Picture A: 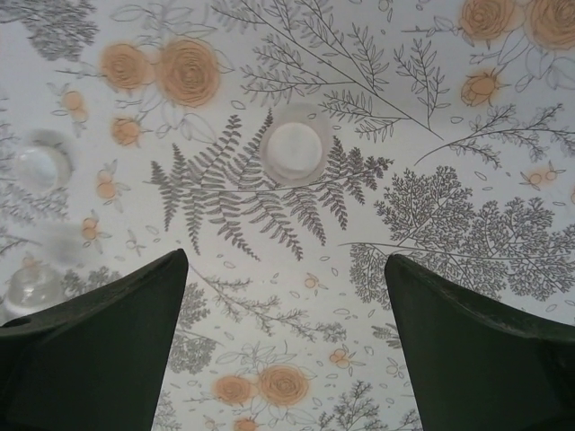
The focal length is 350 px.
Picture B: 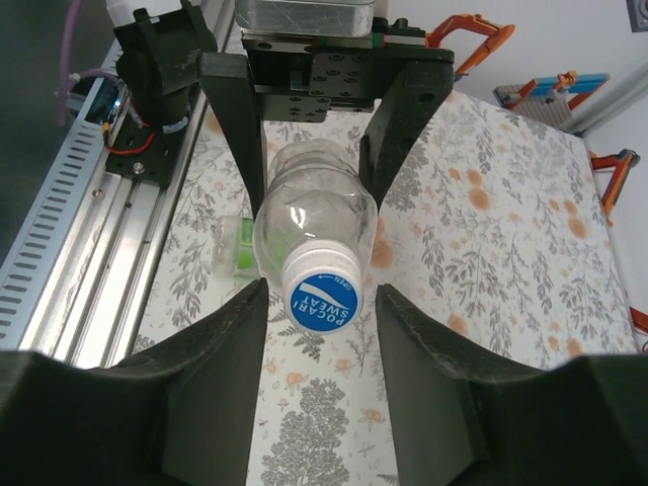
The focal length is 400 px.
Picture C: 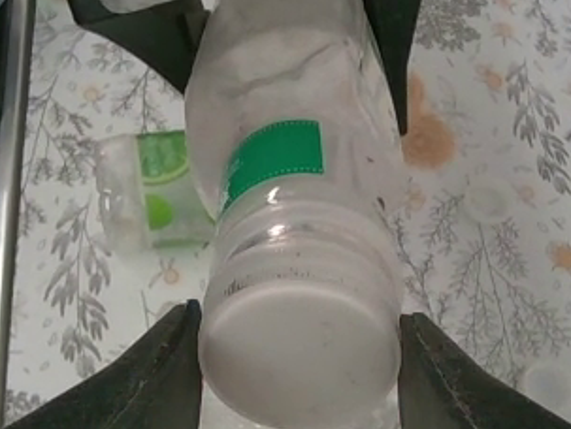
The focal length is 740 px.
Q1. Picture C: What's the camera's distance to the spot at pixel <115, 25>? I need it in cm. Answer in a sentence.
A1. Seen from the camera, the spot at pixel <115, 25> lies at a depth of 21.8 cm.

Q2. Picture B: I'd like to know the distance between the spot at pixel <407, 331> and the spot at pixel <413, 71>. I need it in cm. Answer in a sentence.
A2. The distance from the spot at pixel <407, 331> to the spot at pixel <413, 71> is 12.0 cm.

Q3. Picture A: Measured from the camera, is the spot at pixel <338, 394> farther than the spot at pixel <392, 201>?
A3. Yes.

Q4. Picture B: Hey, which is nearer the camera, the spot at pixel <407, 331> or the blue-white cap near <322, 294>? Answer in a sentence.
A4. Looking at the spot at pixel <407, 331> and the blue-white cap near <322, 294>, the camera sits closer to the spot at pixel <407, 331>.

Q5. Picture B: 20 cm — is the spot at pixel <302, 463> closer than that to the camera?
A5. No.

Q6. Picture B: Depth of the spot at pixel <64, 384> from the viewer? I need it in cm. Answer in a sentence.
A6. From the lens, the spot at pixel <64, 384> is about 3.9 cm away.

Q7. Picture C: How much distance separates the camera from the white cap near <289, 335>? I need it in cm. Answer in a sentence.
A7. The camera sees the white cap near <289, 335> at a depth of 13.7 cm.

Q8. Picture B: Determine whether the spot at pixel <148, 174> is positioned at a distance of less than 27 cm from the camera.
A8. No.

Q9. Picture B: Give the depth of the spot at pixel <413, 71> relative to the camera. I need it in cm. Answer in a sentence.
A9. Seen from the camera, the spot at pixel <413, 71> lies at a depth of 16.9 cm.

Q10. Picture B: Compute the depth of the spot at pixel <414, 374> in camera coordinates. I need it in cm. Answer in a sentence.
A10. The estimated depth of the spot at pixel <414, 374> from the camera is 8.6 cm.

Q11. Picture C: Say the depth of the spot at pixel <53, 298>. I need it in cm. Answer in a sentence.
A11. The image puts the spot at pixel <53, 298> at a depth of 42.4 cm.

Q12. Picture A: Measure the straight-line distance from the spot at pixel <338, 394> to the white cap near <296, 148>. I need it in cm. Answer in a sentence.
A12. The segment joining the spot at pixel <338, 394> and the white cap near <296, 148> has a length of 19.4 cm.

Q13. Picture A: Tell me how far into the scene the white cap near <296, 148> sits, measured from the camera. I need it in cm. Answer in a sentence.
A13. Looking through the camera, the white cap near <296, 148> is about 22.4 cm away.

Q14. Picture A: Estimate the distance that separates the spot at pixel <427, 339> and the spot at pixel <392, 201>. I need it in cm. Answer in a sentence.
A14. A string stretched from the spot at pixel <427, 339> to the spot at pixel <392, 201> would measure 13.6 cm.

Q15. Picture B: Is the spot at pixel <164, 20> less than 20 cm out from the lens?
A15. No.

